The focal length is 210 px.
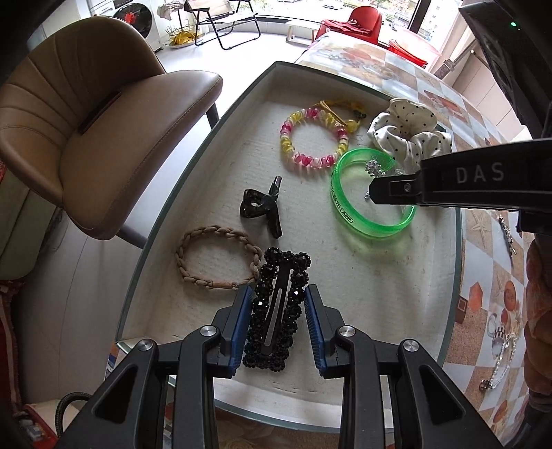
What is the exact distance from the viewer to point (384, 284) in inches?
5.65

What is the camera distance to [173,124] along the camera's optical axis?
35.4cm

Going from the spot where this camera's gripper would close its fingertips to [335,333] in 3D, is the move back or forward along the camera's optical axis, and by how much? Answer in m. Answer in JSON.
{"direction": "back", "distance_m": 0.054}

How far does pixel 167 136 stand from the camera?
35.0 cm

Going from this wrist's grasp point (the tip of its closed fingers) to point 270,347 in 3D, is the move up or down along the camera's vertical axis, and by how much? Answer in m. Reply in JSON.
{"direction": "down", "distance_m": 0.033}

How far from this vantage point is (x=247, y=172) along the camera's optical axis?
16.4 centimetres

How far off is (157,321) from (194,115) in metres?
0.43

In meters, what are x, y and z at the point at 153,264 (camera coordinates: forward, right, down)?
(0.117, -0.079, 0.018)

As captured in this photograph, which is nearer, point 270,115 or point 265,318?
point 265,318

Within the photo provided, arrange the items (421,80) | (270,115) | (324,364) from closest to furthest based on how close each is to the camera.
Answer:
(324,364) < (270,115) < (421,80)

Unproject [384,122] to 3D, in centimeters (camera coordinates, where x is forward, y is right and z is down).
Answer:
(17.1, 10.6, -11.4)

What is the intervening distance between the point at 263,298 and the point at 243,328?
38 mm

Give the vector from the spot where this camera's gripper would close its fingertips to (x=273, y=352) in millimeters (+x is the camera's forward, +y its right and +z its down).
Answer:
(-13, -3, 37)

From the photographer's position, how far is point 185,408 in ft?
0.13

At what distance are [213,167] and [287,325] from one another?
0.12 m

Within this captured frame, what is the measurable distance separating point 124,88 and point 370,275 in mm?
750

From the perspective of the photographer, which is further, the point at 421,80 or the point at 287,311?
the point at 421,80

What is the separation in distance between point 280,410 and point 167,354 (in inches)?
3.33

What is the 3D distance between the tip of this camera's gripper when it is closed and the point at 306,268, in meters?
0.02

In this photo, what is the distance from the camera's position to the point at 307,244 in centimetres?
14.9

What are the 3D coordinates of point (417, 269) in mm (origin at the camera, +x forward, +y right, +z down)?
(149, 116, 27)

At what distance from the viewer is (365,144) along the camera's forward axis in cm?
18.1

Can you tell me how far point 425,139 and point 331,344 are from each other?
0.19m

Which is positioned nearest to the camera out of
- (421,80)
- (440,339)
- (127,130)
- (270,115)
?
(440,339)

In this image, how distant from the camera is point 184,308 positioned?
5.20 inches

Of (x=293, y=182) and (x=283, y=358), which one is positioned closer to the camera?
(x=283, y=358)

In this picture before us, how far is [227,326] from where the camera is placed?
8.1 centimetres
